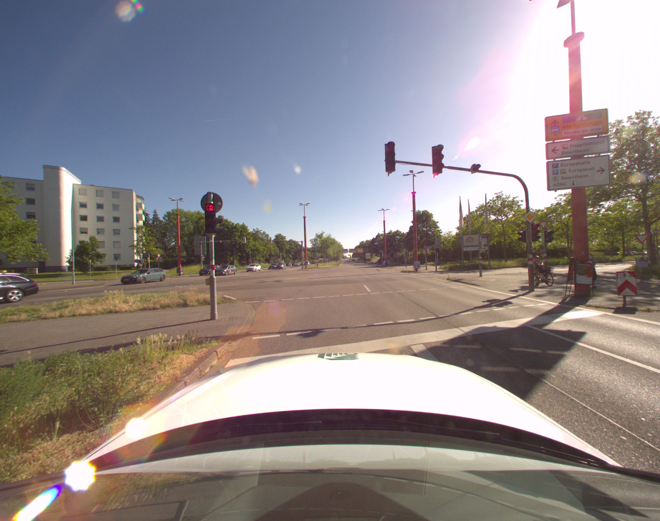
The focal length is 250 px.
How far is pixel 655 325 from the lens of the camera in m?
5.37

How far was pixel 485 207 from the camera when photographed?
38033 millimetres

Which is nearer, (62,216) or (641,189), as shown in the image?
(641,189)

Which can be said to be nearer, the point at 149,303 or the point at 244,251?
the point at 149,303

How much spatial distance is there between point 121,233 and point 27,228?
21.7 metres

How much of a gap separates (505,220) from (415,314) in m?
36.5

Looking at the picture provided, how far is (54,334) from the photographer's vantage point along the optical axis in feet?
19.2

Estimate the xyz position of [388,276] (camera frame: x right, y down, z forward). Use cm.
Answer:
(485, 158, 2235)

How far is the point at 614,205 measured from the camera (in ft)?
90.8

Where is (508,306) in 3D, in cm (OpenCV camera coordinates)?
(554, 150, 784)

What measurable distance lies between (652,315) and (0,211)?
67418 mm

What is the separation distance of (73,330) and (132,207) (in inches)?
2614

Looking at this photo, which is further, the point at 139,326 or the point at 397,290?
the point at 397,290

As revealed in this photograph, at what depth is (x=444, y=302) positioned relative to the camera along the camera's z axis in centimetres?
884

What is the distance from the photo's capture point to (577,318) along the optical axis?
19.9 ft

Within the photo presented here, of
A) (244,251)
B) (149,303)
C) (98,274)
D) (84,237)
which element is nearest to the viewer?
(149,303)

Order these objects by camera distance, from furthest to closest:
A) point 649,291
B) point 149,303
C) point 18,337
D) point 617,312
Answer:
point 649,291 → point 149,303 → point 617,312 → point 18,337

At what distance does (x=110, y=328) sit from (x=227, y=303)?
3.82 meters

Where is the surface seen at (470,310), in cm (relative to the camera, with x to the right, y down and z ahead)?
(403, 151, 732)

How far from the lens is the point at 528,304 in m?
8.27

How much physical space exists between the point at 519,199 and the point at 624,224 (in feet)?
39.6

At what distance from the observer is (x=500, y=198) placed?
119ft

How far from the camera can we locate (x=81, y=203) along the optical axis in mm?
52918
